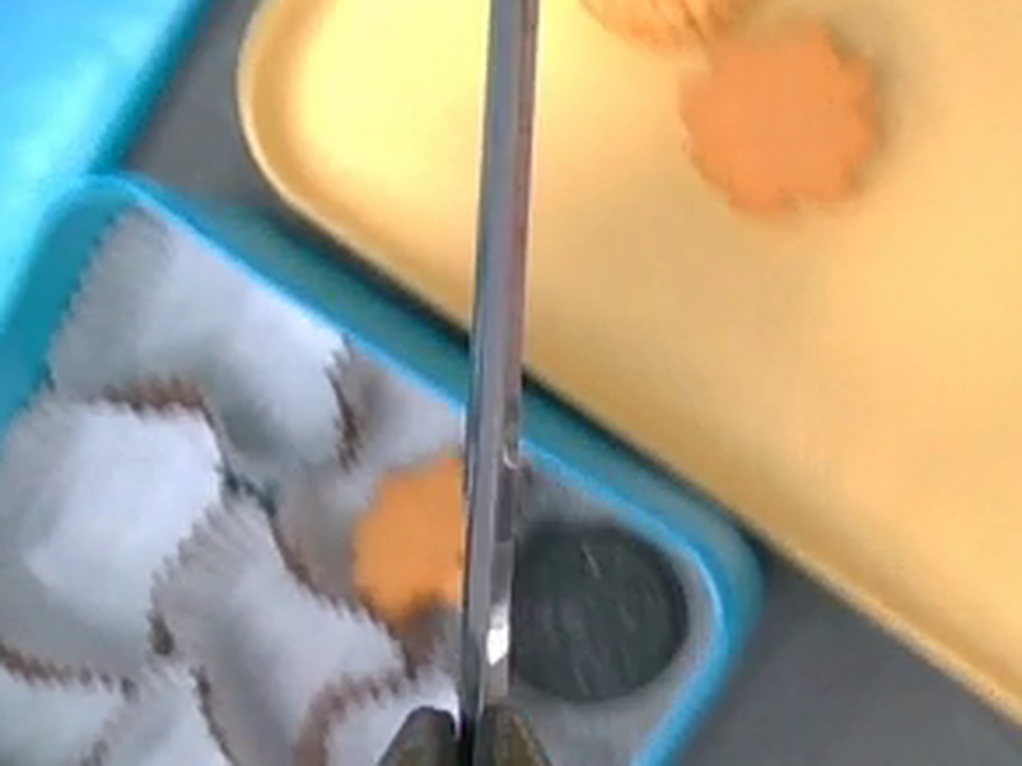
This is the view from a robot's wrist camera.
- Could you tell me whether the small orange cookie seen at (778, 113) would fit into a gap 25 millimetres wide? Yes or no?
- no
